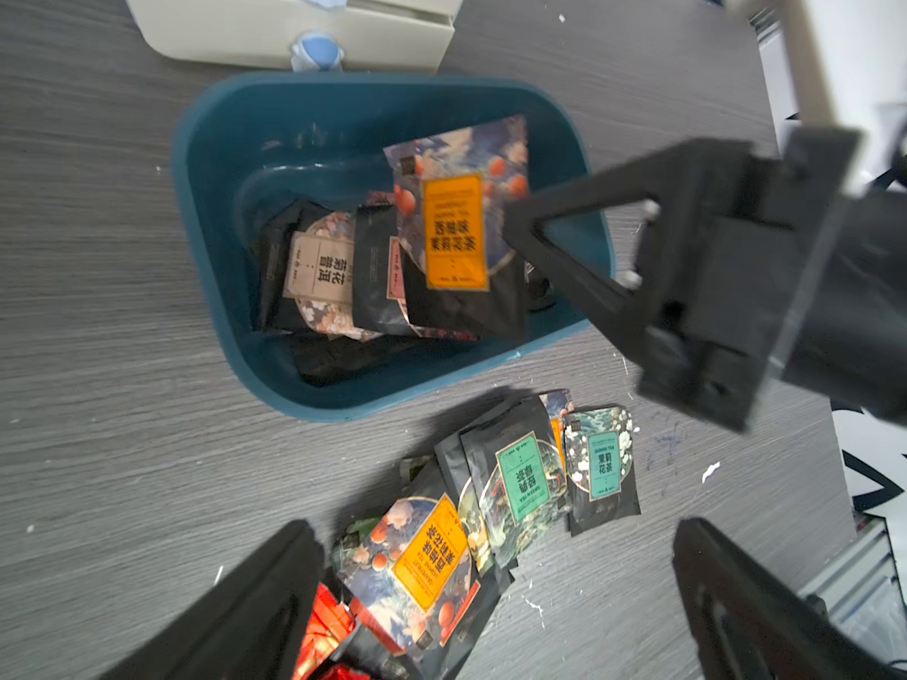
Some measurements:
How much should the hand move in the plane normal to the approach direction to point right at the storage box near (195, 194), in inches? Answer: Move 5.0 inches left and 2.4 inches up.
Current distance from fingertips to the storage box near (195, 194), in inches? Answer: Around 7.1 inches, I'd say.
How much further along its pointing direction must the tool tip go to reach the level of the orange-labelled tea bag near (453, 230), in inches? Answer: About 4.8 inches.
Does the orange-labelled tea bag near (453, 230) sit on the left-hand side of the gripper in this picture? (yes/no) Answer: yes
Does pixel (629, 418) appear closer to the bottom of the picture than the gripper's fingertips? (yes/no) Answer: No.
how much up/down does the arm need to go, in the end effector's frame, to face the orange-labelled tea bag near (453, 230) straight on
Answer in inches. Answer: That's 1.8 inches up, gripper frame.
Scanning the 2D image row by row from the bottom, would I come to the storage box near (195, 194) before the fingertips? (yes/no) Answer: No.
